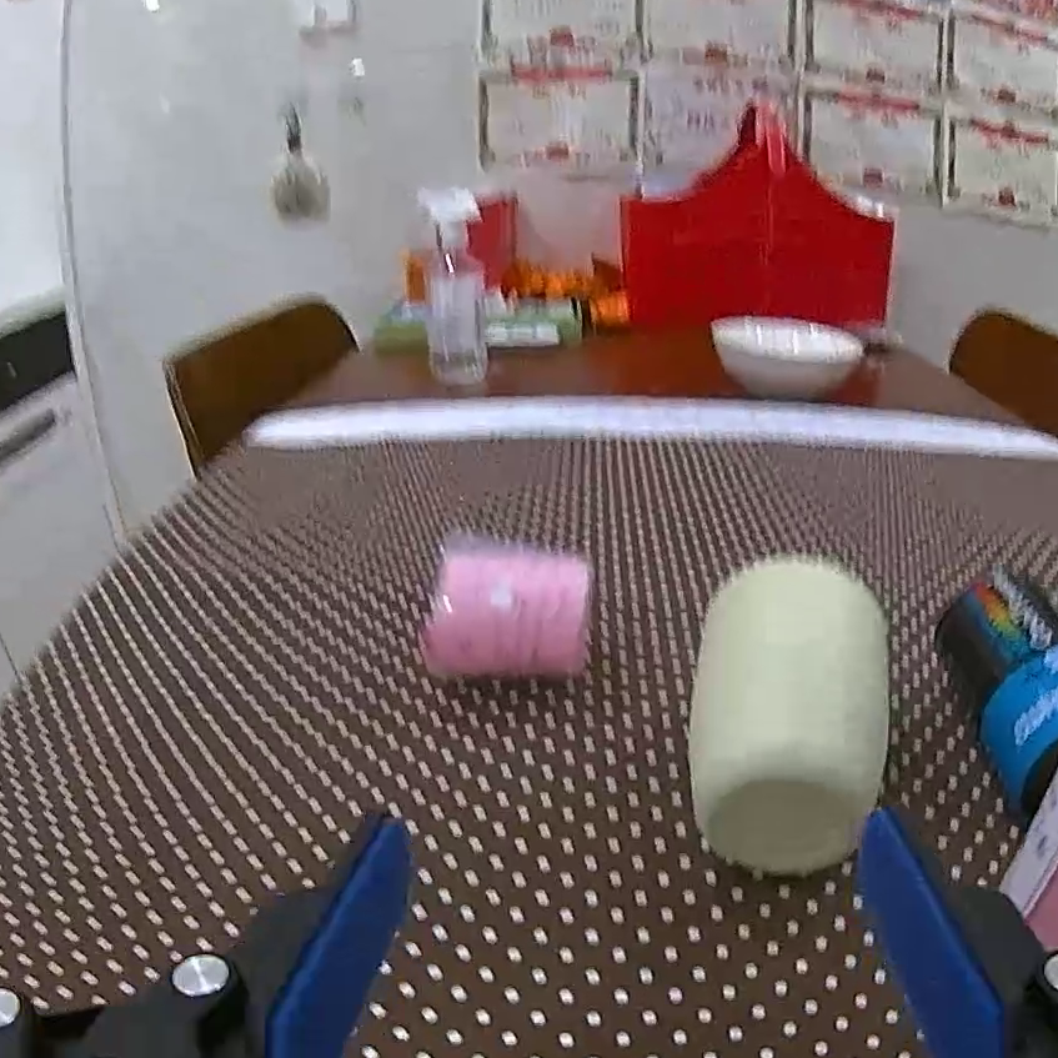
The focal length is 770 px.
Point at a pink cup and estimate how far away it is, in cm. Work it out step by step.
Position in the image: (507, 617)
Edge pixels: (431, 606), (590, 615)
Size in the image = √((590 - 431)² + (615 - 606)²) = 159 px
Physical size ≈ 6.9 cm
Distance from the camera = focal length · physical size / size in the image = 770 · 6.9 / 159 = 33.4 cm
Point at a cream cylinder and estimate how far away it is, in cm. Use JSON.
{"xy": [786, 711], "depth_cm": 24.7}
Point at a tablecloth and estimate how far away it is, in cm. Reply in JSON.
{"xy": [189, 736], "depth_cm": 31.6}
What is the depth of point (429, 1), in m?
0.947
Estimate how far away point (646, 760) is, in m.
0.323
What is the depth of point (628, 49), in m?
1.026
